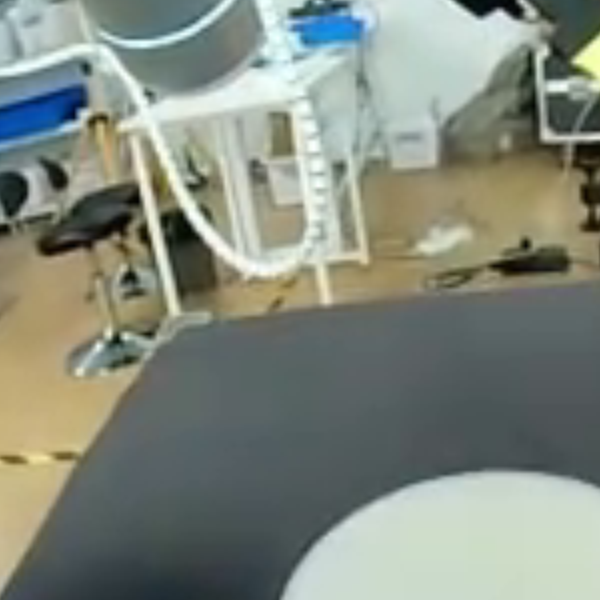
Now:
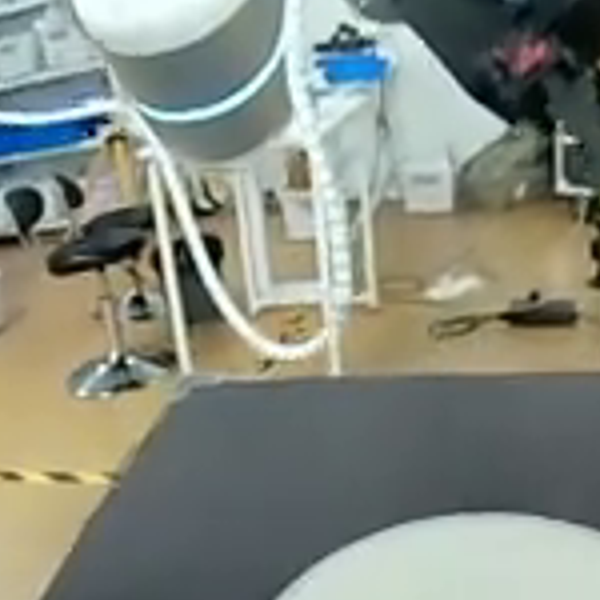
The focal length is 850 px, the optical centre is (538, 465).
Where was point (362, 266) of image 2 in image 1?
[351, 224]
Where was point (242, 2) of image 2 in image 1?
out of view
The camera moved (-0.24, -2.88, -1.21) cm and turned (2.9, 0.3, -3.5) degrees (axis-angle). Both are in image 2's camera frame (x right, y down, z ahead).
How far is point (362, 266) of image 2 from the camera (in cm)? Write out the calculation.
In image 1: (351, 224)
Lens distortion: too large to triangulate
Depth ~ 284.6 cm
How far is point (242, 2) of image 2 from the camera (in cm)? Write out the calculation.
In image 1: out of view, so can't triangulate
Depth ~ 34.7 cm
